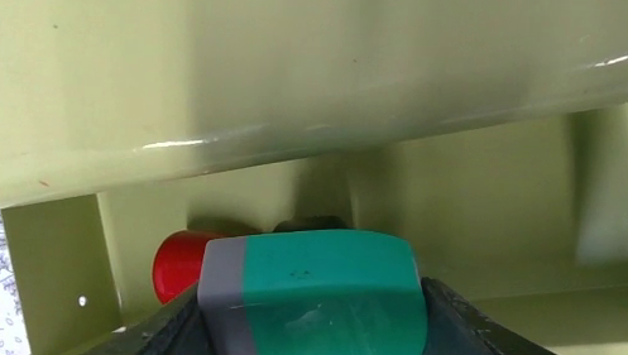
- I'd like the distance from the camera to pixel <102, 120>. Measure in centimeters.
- 14.0 centimeters
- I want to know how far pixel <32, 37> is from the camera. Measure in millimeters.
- 142 millimeters
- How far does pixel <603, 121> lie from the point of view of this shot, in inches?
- 7.4 inches
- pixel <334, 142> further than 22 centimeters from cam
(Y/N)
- N
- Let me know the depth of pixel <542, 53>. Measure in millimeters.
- 105 millimeters
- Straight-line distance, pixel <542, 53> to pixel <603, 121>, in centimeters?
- 10.1 centimeters
